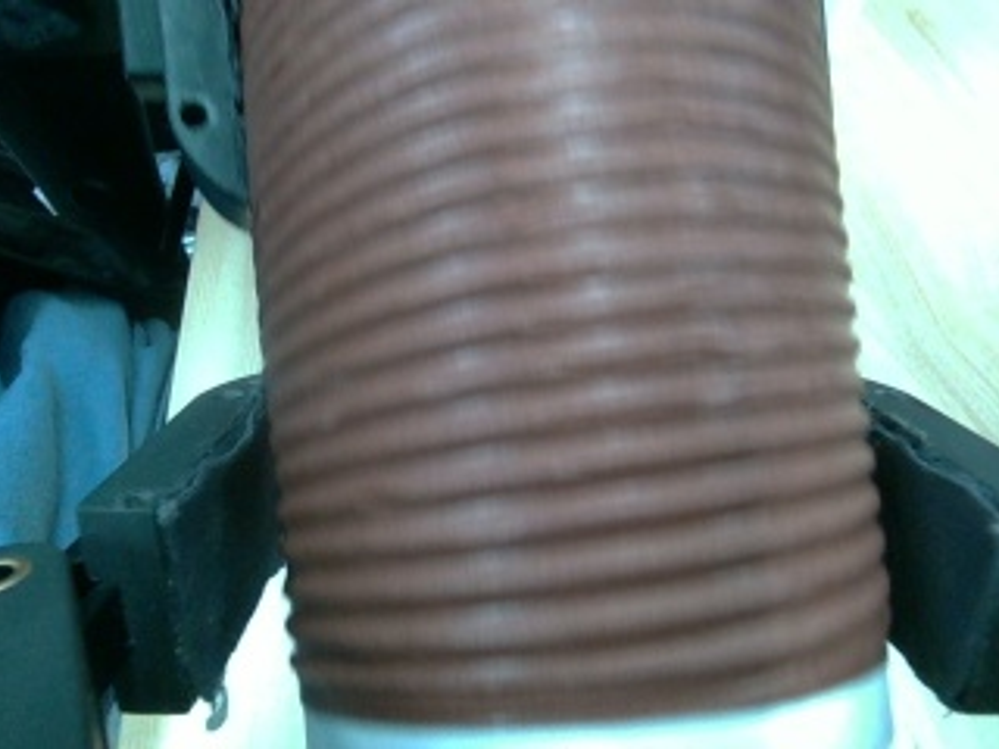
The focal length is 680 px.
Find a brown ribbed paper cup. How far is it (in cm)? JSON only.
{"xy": [585, 538], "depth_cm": 5.2}
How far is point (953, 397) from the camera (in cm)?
20.6
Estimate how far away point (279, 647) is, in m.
0.199
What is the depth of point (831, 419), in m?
0.061
